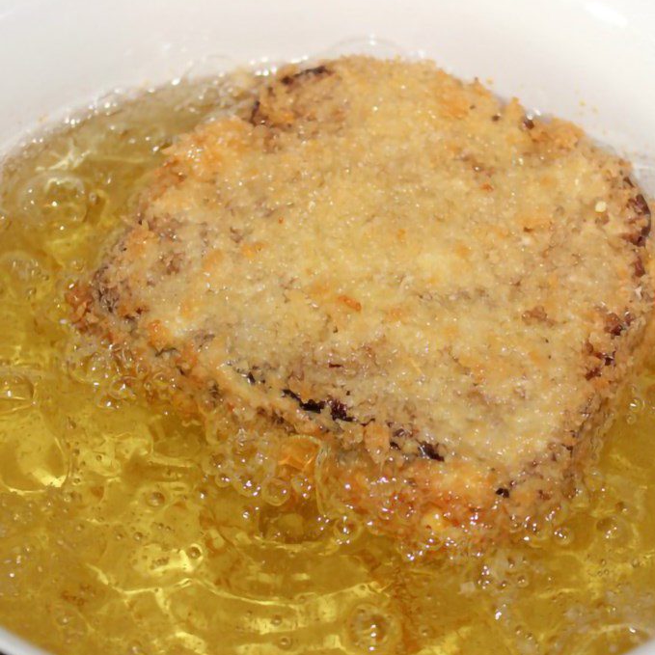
- est. distance the oil bubble at (52, 201) to the golden brown crust at (395, 284): 7.6 centimeters
- depth to the oil bubble at (52, 201): 30.5 centimeters
- distance from the spot at (491, 179) to the spot at (149, 452): 7.9 centimeters
- camera range to the golden brown crust at (395, 284): 27.2 centimeters
- range the spot at (222, 159) to the spot at (191, 228): 1.7 centimeters
- the spot at (222, 159) z distance from camera: 29.0 centimeters
- depth to the spot at (149, 452): 27.3 centimeters
